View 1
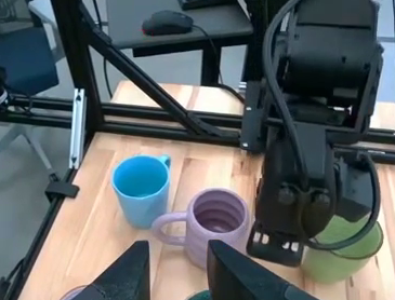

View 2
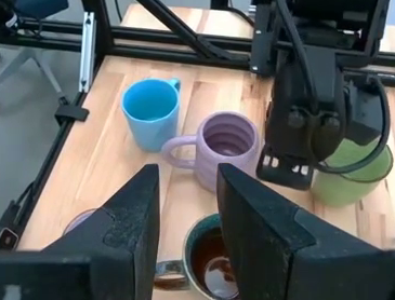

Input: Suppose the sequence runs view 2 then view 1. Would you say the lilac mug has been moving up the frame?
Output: No
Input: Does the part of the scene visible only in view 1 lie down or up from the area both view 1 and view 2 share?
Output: Up
